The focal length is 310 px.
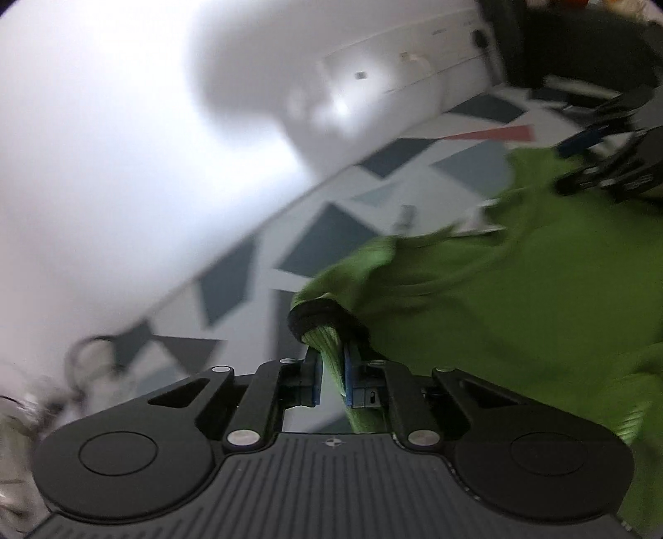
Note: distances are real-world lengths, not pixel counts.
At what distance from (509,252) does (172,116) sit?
0.372m

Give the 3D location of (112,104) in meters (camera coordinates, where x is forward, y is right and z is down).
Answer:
(0.248, -0.254, -0.196)

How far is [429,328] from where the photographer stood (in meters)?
0.195

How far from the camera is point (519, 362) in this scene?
5.91 inches

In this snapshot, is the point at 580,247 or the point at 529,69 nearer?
the point at 580,247

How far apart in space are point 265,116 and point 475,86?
37.0 cm

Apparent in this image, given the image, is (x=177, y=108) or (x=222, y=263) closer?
(x=177, y=108)

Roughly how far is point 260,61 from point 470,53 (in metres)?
0.357

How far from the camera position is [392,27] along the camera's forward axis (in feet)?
1.077

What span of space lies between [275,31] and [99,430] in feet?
1.332

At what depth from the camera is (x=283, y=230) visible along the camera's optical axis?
14.89 inches

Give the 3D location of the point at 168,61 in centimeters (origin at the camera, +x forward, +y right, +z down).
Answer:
(25.4, -18.7, -24.4)

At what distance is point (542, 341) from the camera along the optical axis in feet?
0.491

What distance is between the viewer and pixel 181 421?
6.2 cm

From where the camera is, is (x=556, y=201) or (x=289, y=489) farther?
(x=556, y=201)

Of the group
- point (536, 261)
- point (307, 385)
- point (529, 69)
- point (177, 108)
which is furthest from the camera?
point (529, 69)

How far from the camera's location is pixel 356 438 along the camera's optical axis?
0.061 meters

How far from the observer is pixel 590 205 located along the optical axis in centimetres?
18.5

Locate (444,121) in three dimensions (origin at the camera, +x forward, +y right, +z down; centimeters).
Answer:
(39.8, 16.9, -22.8)

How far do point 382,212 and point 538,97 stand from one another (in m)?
0.348

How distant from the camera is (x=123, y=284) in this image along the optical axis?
14.24 inches

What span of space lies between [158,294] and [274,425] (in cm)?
40.1

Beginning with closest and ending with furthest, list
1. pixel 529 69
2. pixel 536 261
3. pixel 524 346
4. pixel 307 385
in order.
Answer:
pixel 307 385
pixel 524 346
pixel 536 261
pixel 529 69
